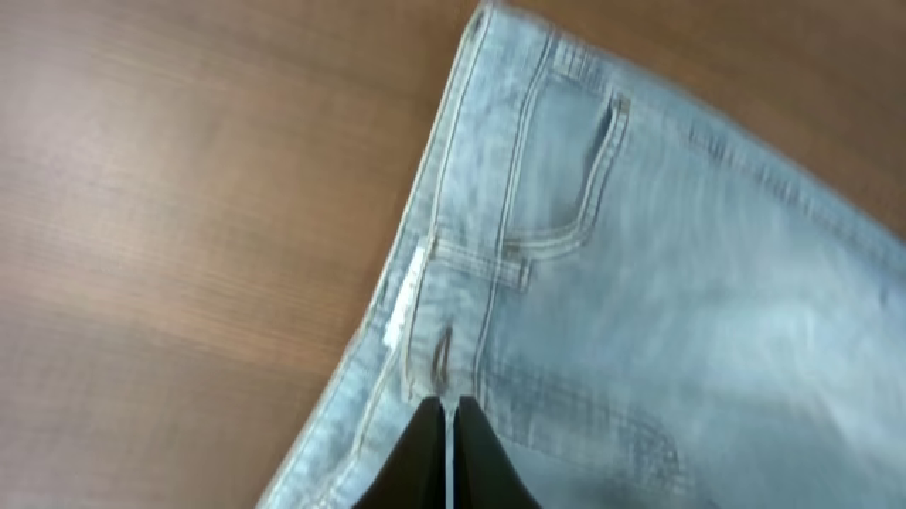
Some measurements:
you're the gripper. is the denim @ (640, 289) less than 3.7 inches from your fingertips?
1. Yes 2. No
2
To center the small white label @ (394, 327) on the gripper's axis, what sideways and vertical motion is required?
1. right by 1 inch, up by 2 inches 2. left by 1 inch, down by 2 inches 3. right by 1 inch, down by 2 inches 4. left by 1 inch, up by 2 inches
2
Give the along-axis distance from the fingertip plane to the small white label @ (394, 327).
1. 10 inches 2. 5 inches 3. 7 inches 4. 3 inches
2
